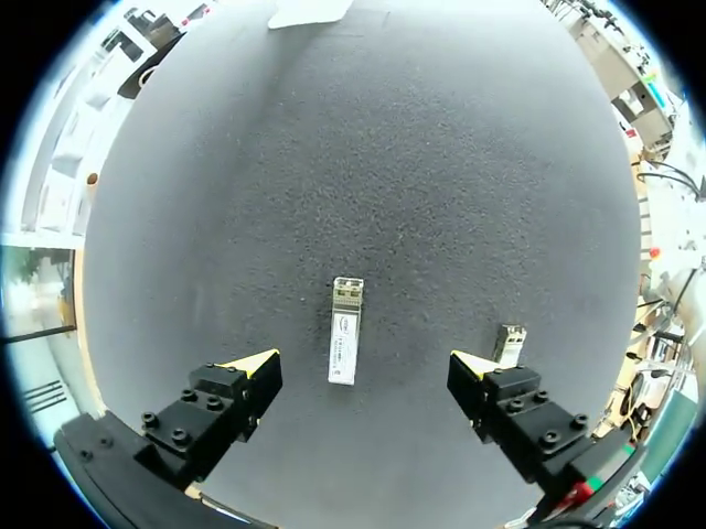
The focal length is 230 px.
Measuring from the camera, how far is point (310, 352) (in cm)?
11.8

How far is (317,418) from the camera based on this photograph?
11.6 cm

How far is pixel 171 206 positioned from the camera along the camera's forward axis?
122 mm

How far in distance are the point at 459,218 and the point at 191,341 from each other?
0.184 metres

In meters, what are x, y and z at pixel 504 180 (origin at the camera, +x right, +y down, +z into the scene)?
(0.087, -0.055, 0.117)

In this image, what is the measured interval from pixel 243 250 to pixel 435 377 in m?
0.130

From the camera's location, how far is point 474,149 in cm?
11.7

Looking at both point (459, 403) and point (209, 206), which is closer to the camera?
point (459, 403)

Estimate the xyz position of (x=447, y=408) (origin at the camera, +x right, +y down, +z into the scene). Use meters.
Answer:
(0.050, 0.083, 0.115)

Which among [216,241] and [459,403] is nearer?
[459,403]

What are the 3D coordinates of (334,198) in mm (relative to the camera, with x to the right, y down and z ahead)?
(-15, -38, 119)

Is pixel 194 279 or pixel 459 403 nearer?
pixel 459 403

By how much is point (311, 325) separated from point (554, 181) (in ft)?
0.617

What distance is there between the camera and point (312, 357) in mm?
117

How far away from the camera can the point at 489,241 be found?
117 mm

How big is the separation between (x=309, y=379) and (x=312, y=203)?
97mm

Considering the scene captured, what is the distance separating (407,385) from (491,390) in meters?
0.061

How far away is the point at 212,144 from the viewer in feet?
0.399

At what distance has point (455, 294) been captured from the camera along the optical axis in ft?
0.384

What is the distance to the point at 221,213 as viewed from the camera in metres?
0.120

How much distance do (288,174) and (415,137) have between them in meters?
0.077
